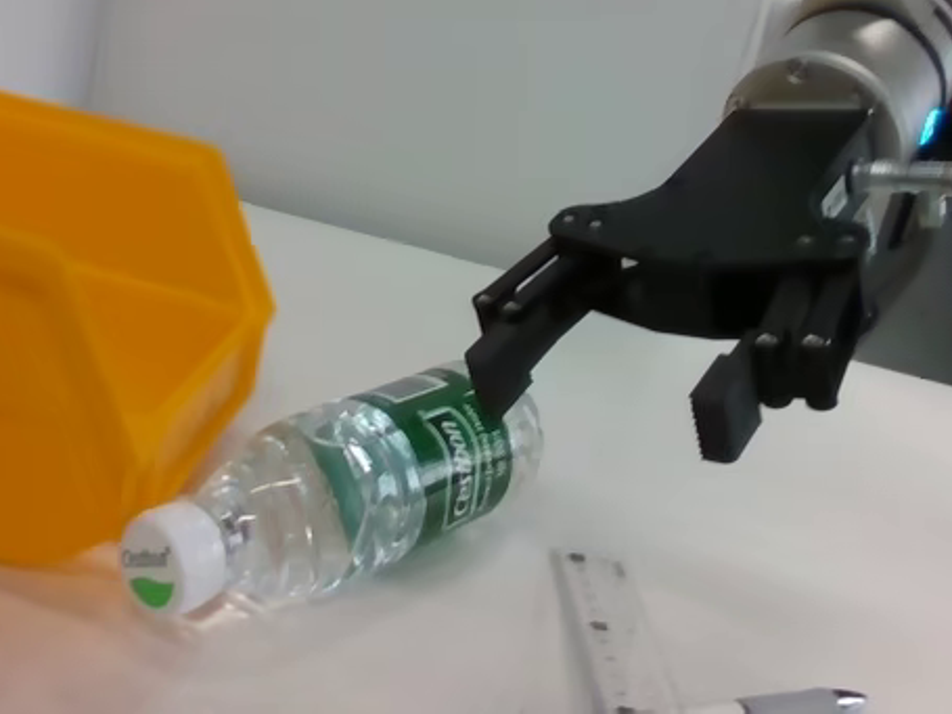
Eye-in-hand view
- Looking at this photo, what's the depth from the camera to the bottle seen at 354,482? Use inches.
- 16.9 inches.
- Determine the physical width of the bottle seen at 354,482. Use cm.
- 6.0 centimetres.
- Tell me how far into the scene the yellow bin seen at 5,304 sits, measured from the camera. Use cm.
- 38.3 centimetres.
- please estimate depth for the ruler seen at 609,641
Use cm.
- 45.0 centimetres.
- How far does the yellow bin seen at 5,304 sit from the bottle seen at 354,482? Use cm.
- 13.0 centimetres.
